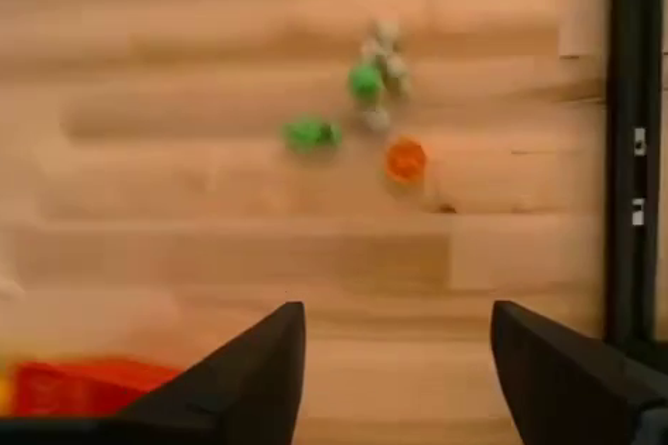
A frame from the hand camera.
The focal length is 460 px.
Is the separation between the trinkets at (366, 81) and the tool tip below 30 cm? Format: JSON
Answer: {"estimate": true}
